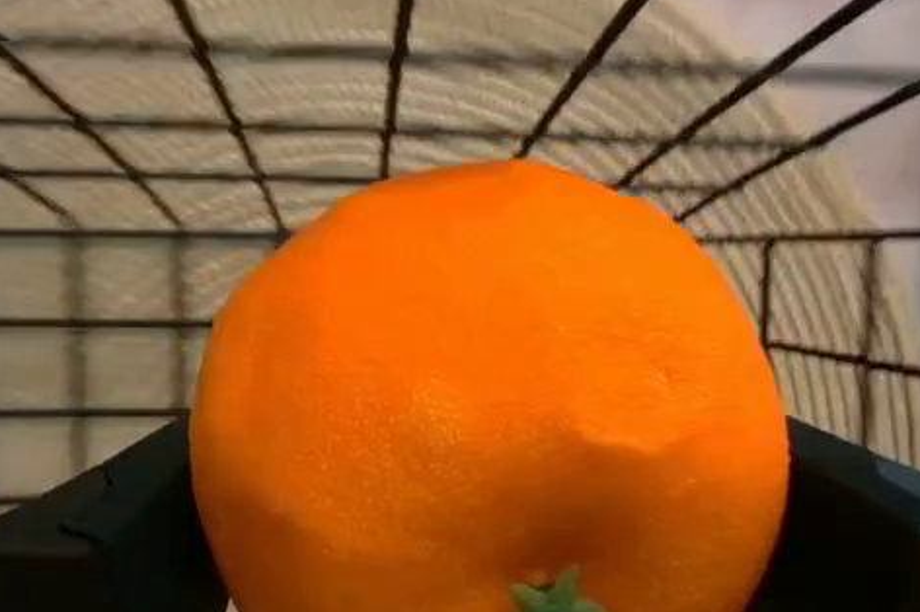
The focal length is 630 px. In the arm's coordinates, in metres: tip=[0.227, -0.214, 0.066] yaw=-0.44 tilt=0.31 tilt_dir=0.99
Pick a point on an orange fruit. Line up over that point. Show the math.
Orange fruit: pixel (488, 423)
Going straight down, the gripper lands at: (472, 406)
Error right in the image ≈ -0.005 m, after correcting for the viewing angle (in raw pixels, the point is right of the landing spot)
Error up in the image ≈ 0.009 m, after correcting for the viewing angle (in raw pixels, the point is below the landing spot)
Image right, in the arm's axes = (cos(yaw), sin(yaw)) = (cos(-0.44), sin(-0.44)) = (0.905, -0.426)
Image up, in the arm's axes = (-sin(yaw), cos(yaw)) = (0.426, 0.905)
Move = error right × image right + error up × image up = -0.005 × (0.905, -0.426) + 0.009 × (0.426, 0.905) = (-0.001, 0.010) m
Target = tip + move = (0.227, -0.214) + (-0.001, 0.010) = (0.226, -0.204) m
Length of the move = √((-0.001)² + 0.010²) = 0.010 m
Lined up before moving (within 0.02 m)? 0.010 < 0.02, so yes
